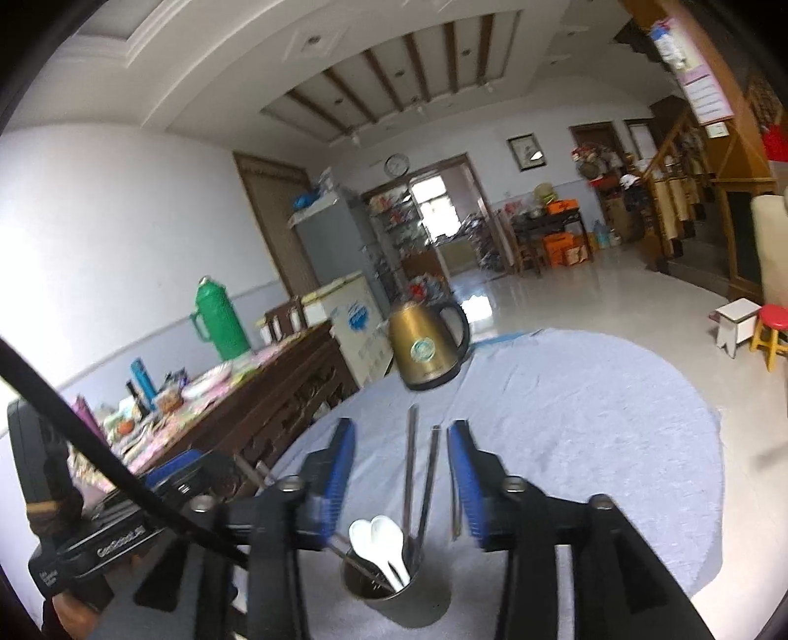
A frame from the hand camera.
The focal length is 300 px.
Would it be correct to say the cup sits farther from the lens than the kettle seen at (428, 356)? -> No
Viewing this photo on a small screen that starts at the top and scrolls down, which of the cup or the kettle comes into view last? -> The cup
